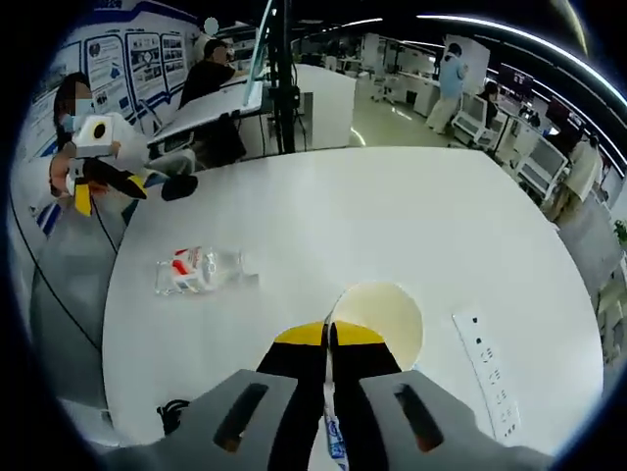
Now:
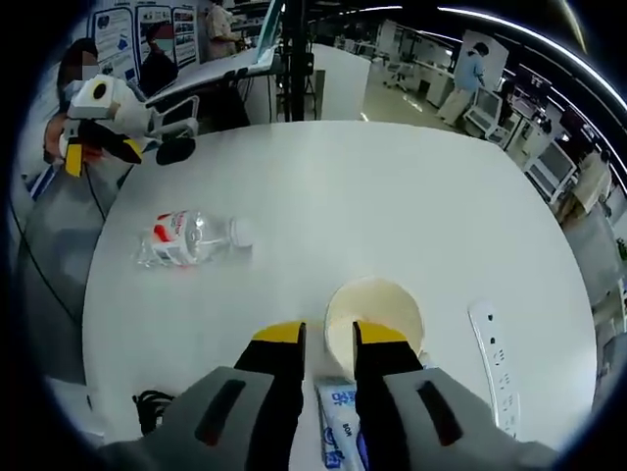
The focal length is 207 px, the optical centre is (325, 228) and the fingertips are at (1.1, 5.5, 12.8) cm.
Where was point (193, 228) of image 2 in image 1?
[208, 261]
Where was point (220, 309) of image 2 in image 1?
[235, 327]
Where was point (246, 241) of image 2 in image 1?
[253, 270]
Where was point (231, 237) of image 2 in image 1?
[241, 268]
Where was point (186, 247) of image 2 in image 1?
[203, 278]
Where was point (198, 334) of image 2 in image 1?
[213, 350]
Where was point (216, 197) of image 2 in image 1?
[222, 230]
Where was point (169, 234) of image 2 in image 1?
[187, 267]
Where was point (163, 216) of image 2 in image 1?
[180, 252]
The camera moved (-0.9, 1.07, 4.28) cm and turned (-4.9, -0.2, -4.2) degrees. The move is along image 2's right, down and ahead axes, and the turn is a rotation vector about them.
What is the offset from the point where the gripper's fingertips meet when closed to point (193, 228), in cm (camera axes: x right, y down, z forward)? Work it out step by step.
Match in image 1: (208, 261)
Lens distortion: too large to triangulate
Estimated depth ≈ 17.9 cm
Right of the camera ≈ -13.4 cm
Down from the camera ≈ 0.0 cm
Offset = (right, down, depth) - fingertips = (-13.4, 0.0, 17.9) - (1.1, 5.5, 12.8) = (-14.5, -5.5, 5.1) cm
If I closed now, would that point be between the fingertips? no
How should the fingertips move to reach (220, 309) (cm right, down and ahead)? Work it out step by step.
Match in image 1: (235, 327)
Lens distortion: too large to triangulate
Estimated depth ≈ 18.3 cm
Right of the camera ≈ -10.8 cm
Down from the camera ≈ 8.4 cm
Offset = (right, down, depth) - fingertips = (-10.8, 8.4, 18.3) - (1.1, 5.5, 12.8) = (-11.9, 2.9, 5.5) cm
If I closed now, would that point be between the fingertips? no
